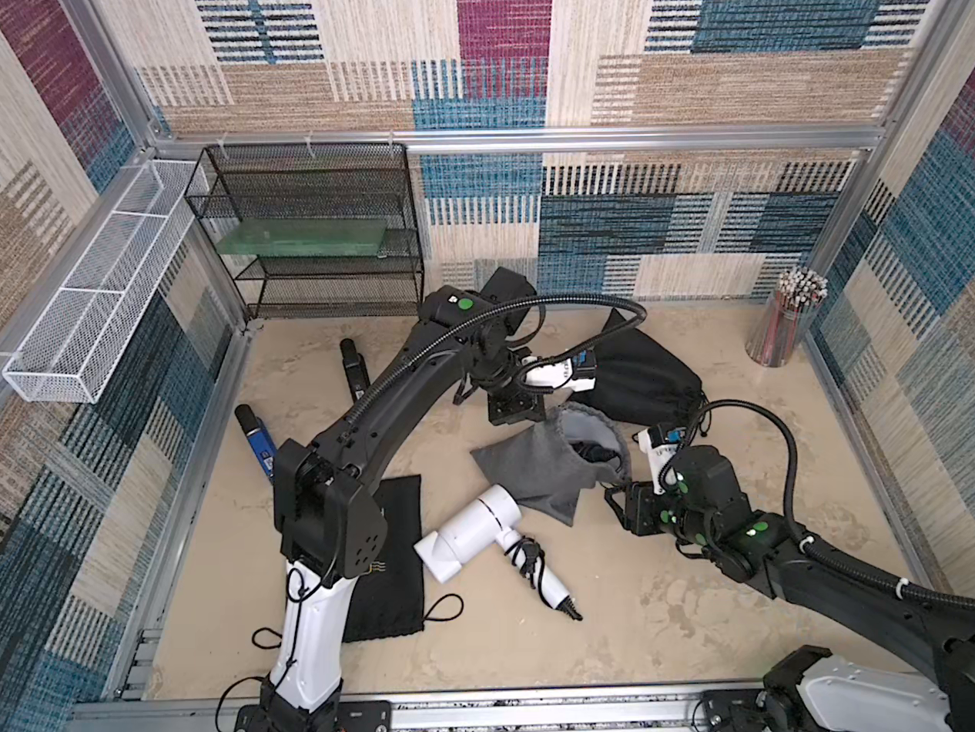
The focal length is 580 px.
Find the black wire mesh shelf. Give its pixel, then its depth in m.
(299, 230), 1.089 m
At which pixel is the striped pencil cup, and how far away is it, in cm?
(772, 342), 108.8 cm
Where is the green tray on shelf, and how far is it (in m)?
(263, 238), 1.006 m
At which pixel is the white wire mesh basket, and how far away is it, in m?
(72, 347), 0.720 m
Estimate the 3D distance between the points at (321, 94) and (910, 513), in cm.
116.2
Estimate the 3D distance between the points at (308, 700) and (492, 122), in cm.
84.9
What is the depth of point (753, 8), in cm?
82.2
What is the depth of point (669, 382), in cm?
101.1
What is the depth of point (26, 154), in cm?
71.2
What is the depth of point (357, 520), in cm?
50.9
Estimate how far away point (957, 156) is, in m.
0.84
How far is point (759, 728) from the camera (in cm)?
74.5
